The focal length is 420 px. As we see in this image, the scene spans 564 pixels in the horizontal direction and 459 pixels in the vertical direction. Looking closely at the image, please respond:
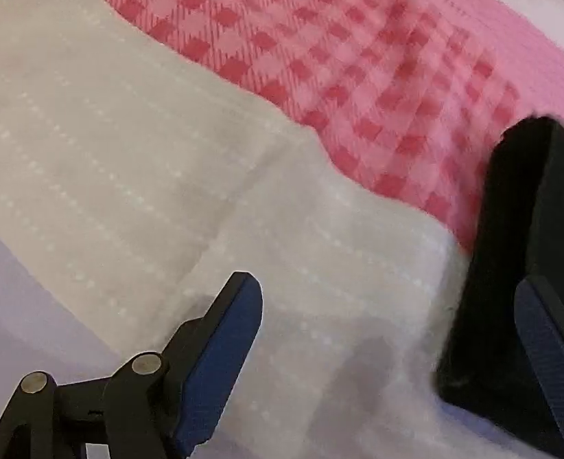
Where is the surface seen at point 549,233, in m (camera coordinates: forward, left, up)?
(0.155, -0.113, -0.005)

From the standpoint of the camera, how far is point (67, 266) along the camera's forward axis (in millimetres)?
147

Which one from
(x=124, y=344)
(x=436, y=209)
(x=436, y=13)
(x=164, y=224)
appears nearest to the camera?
(x=124, y=344)

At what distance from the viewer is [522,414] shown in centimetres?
13.9

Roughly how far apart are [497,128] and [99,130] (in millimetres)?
224

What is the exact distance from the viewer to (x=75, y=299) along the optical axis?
0.470 ft

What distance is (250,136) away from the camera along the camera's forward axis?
0.599 ft

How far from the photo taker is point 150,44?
19.5 cm

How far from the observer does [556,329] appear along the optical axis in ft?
0.25

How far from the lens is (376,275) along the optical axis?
0.17 metres

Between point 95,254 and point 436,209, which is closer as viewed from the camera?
point 95,254

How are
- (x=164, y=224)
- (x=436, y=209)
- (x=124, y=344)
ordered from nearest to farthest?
(x=124, y=344) < (x=164, y=224) < (x=436, y=209)

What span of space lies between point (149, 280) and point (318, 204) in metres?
0.08

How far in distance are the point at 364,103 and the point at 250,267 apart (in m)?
0.11

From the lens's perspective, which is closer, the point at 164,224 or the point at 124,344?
the point at 124,344

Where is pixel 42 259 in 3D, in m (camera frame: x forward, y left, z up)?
(0.145, 0.094, -0.015)

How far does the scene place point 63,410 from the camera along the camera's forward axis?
0.248 ft

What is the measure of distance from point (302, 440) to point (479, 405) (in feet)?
0.23

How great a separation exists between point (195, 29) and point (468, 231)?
17.6 centimetres

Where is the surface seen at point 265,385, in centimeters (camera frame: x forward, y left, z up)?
(14.6, 0.8, -5.6)

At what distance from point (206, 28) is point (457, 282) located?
0.588 ft

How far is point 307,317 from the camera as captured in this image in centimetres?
16.0

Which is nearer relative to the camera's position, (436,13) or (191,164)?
(191,164)
